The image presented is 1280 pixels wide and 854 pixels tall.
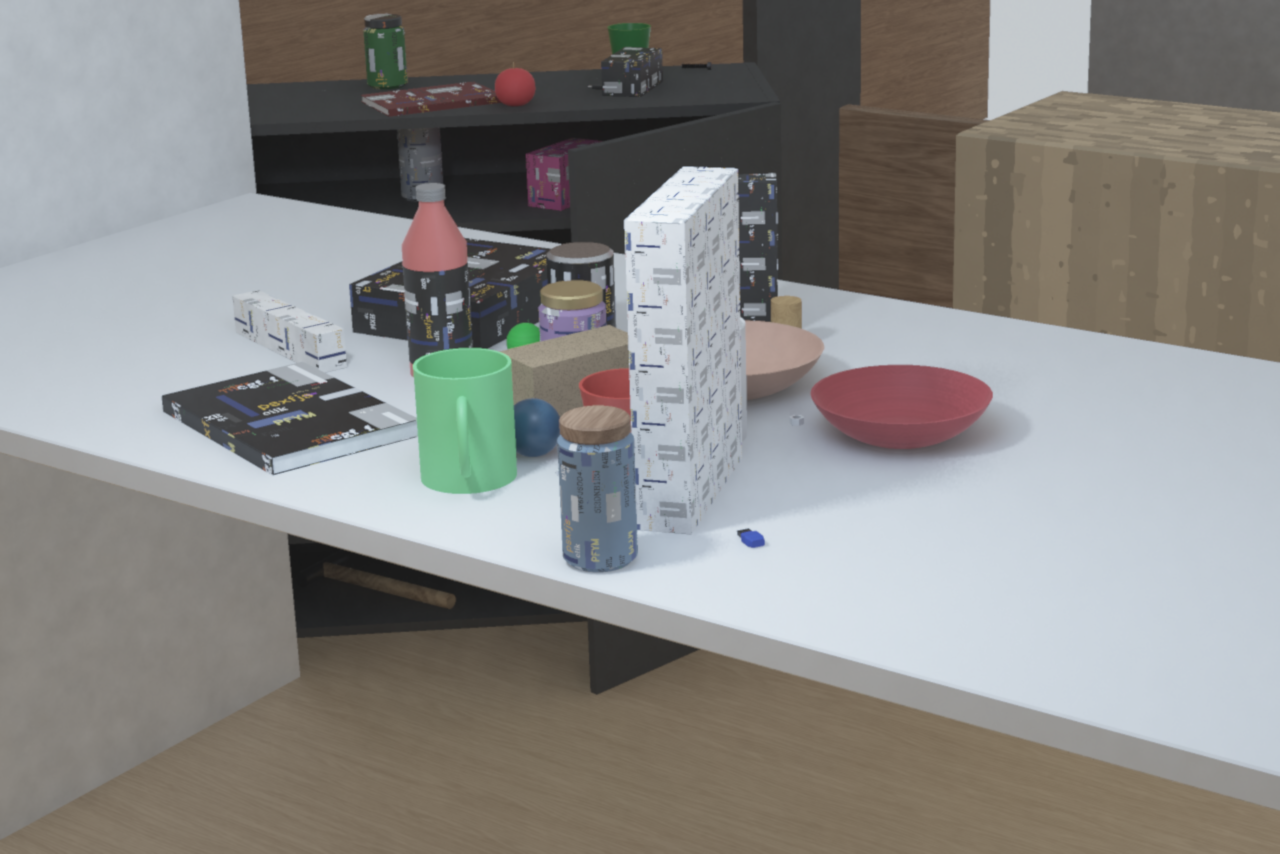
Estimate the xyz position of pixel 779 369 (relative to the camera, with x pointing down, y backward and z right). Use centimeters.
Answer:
(-6.1, -234.8, 14.7)

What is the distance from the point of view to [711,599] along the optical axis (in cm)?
182.4

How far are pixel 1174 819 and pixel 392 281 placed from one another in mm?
1296

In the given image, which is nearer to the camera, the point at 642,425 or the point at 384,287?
the point at 642,425

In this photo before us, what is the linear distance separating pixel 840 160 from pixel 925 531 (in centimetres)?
271.8

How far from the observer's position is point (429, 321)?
2.346m

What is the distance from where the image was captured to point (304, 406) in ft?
7.384

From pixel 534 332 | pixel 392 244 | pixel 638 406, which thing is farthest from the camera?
pixel 392 244

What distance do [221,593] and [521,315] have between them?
3.211 ft

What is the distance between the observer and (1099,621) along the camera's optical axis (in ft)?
5.783

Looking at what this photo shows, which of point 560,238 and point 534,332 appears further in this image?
point 560,238

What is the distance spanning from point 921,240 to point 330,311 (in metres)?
2.134

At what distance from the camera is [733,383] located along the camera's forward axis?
81.49 inches

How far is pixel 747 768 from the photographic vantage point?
314.5cm

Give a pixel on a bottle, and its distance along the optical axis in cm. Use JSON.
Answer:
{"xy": [435, 279], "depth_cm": 233.0}

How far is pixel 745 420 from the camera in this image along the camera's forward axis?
7.127 ft

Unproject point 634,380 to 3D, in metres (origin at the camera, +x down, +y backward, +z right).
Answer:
(-0.040, -1.918, -0.005)

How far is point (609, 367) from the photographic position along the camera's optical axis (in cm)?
222.2
